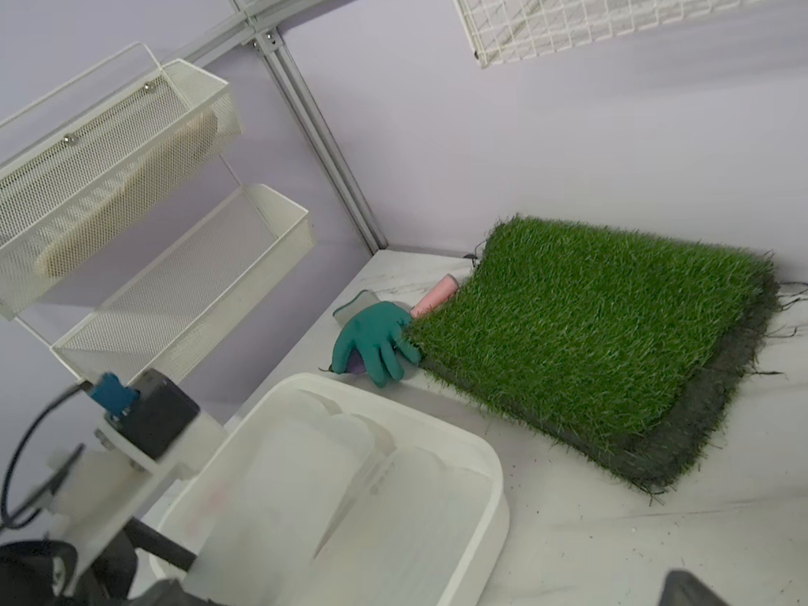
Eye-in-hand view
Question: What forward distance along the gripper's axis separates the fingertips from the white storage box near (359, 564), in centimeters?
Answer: 25.0 centimeters

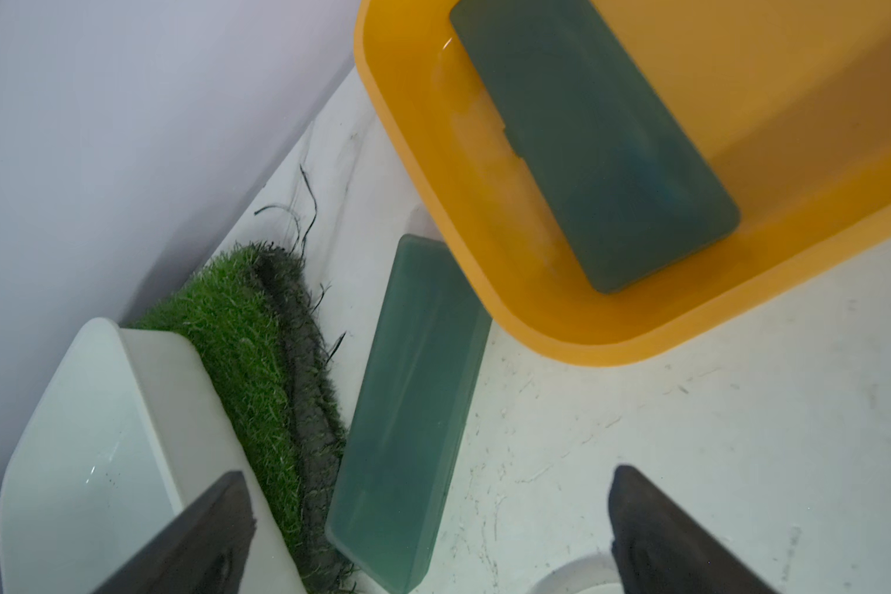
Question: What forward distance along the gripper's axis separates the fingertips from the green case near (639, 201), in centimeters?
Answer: 11.8 centimeters

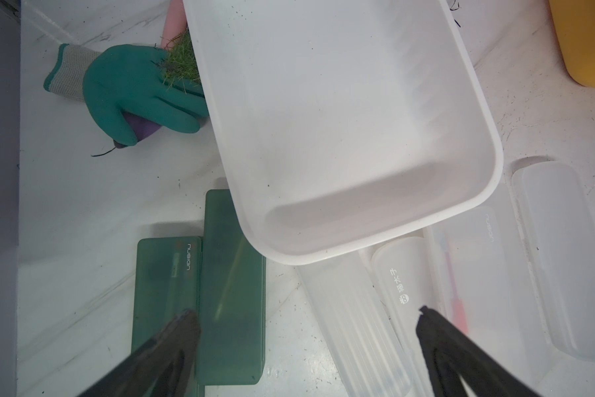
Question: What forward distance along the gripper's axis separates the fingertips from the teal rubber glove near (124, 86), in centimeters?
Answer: 24.5 centimeters

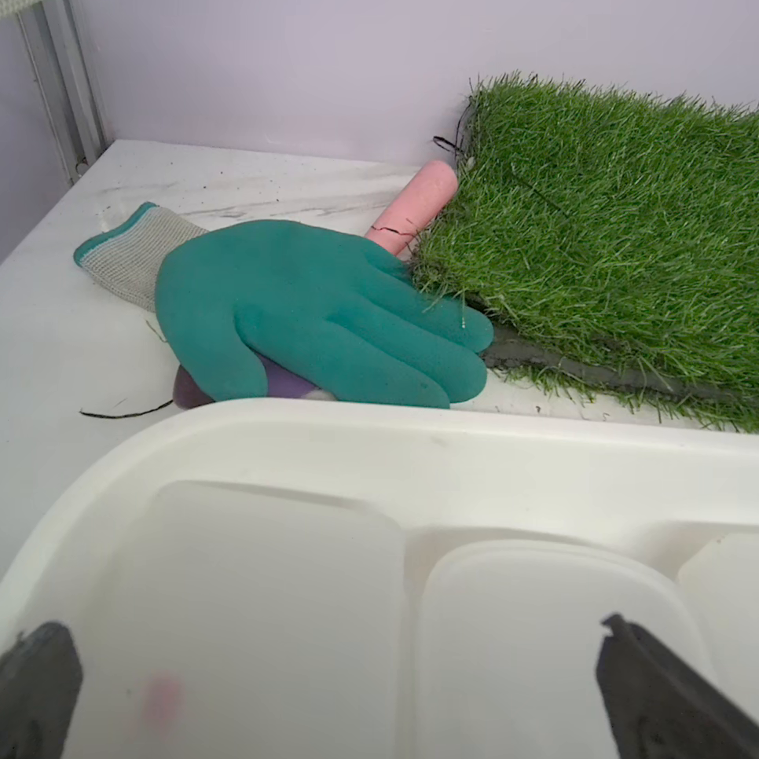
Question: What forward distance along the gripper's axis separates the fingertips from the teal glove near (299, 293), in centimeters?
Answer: 17.9 centimeters

